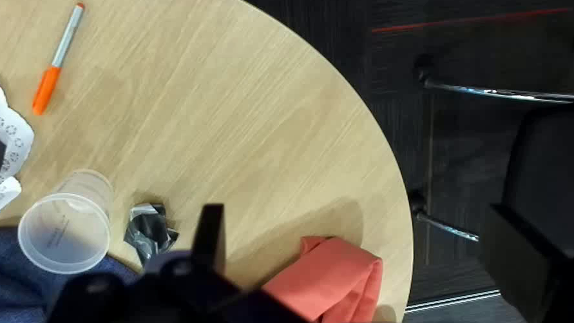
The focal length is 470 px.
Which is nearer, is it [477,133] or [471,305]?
[477,133]

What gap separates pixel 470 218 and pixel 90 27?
5.222 feet

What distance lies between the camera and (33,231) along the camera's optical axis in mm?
515

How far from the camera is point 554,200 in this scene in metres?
1.13

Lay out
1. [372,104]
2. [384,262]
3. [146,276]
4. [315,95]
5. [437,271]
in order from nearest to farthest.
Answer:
1. [146,276]
2. [315,95]
3. [384,262]
4. [372,104]
5. [437,271]

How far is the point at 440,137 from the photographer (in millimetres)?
1634

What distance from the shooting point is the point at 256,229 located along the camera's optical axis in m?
0.67

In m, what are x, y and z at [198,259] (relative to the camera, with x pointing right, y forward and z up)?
(-0.023, 0.119, -0.025)

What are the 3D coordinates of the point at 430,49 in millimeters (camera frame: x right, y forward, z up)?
(449, 1514, 350)

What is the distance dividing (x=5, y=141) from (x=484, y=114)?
148.4 cm

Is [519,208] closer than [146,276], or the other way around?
[146,276]

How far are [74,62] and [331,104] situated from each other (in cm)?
32.0

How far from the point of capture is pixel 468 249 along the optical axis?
1.86 m

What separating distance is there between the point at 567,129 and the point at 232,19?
84.8 cm

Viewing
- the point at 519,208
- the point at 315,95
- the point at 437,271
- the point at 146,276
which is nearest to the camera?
the point at 146,276

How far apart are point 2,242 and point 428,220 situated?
136.1 centimetres

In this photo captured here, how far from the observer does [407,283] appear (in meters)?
0.77

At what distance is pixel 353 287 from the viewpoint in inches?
26.04

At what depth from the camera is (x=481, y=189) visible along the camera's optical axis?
1.75 m

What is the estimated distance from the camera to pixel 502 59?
157.9 centimetres

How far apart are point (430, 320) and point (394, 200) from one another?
4.759ft

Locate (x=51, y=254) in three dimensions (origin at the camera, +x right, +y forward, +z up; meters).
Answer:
(-0.265, 0.519, -0.105)

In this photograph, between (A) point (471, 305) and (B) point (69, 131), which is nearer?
(B) point (69, 131)
